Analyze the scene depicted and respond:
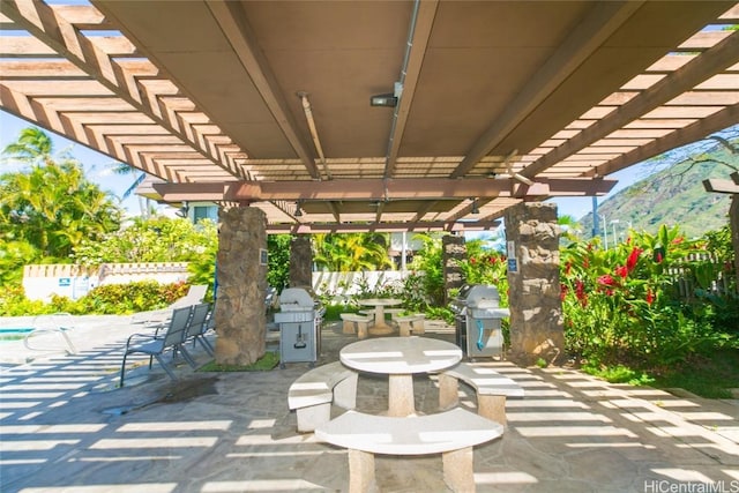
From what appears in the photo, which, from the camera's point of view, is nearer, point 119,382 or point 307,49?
point 307,49

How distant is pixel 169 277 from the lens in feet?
45.8

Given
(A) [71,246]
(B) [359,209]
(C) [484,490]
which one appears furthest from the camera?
(A) [71,246]

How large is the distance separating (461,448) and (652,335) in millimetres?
4364

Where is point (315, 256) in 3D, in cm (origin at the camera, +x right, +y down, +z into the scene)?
(-231, 45, 1470)

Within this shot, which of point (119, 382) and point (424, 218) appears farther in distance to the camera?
point (424, 218)

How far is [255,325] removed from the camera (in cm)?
577

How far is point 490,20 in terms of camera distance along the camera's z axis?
2377 mm

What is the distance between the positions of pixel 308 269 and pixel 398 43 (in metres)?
9.86

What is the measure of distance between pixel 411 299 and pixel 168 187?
8666 mm

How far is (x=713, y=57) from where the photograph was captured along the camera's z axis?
2.63 m

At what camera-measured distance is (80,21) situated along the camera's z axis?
7.74 ft

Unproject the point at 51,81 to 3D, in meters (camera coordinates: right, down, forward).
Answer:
(-2.90, -1.50, 3.11)

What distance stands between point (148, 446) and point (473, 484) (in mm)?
2823

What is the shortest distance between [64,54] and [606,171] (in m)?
6.82

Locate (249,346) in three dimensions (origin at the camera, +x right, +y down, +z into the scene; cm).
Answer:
(-198, 166, 564)

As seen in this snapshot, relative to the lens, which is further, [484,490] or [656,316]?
[656,316]

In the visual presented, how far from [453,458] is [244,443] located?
1.90m

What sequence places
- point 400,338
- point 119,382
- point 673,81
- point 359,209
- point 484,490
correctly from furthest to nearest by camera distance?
point 359,209 > point 119,382 > point 400,338 > point 673,81 > point 484,490

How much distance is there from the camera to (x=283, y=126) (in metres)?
3.58

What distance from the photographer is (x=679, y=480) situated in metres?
2.43

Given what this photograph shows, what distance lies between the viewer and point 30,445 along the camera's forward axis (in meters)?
3.17

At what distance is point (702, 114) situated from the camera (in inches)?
149
